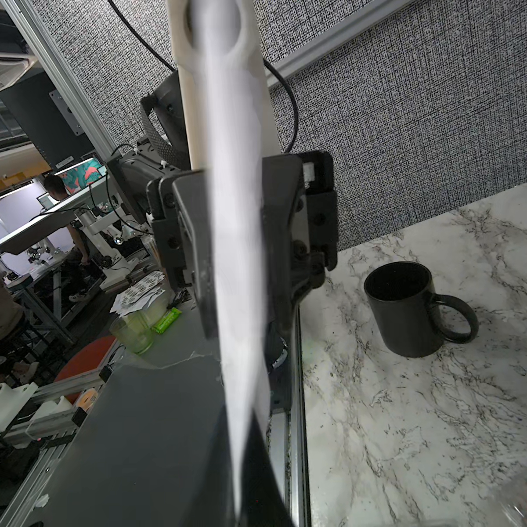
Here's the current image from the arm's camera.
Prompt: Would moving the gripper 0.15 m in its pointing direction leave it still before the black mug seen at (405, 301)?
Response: Yep.

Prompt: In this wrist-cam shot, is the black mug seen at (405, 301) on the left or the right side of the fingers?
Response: Right.

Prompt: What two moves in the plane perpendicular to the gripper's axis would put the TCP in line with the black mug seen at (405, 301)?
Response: 0.213 m to the right / 0.130 m down.

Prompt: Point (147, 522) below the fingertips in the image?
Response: Yep.

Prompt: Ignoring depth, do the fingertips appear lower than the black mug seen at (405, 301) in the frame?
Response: Yep.

